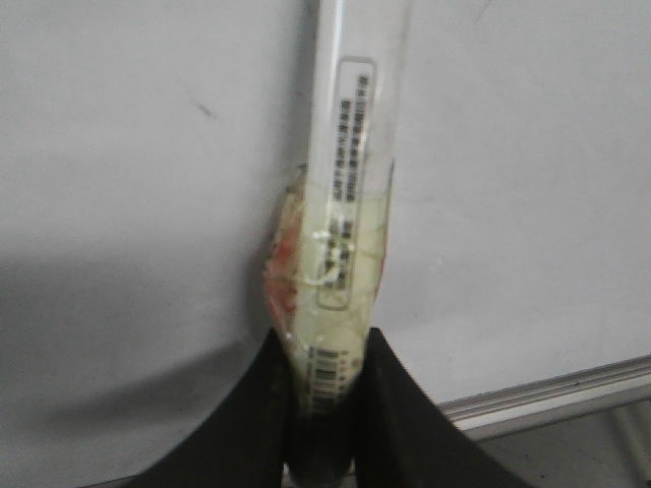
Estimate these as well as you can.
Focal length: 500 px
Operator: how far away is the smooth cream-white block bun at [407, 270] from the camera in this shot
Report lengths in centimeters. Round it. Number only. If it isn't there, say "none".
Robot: none
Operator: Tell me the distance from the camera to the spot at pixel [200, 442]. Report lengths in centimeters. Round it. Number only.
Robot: 7
